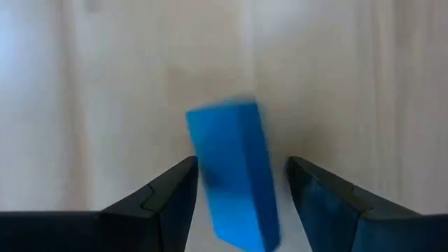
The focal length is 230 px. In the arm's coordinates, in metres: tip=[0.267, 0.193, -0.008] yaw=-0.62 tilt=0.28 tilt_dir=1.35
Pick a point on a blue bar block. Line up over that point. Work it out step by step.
Blue bar block: pixel (234, 176)
Going straight down, the gripper lands at: (246, 167)
Offset right in the picture ~ -0.004 m
Offset up in the picture ~ 0.001 m
Picture right, in the arm's axes = (cos(yaw), sin(yaw)) = (cos(-0.62), sin(-0.62)) = (0.814, -0.581)
Picture up, in the arm's axes = (-sin(yaw), cos(yaw)) = (0.581, 0.814)
Move = offset right * picture right + offset up * picture up = -0.004 * (0.814, -0.581) + 0.001 * (0.581, 0.814) = (-0.003, 0.003) m
New position = tip + move = (0.267, 0.193) + (-0.003, 0.003) = (0.264, 0.196) m
Length of the move = sqrt((-0.003)**2 + 0.003**2) = 0.004 m
Lined up before the move (within 0.02 m)? 0.004 < 0.02, so yes
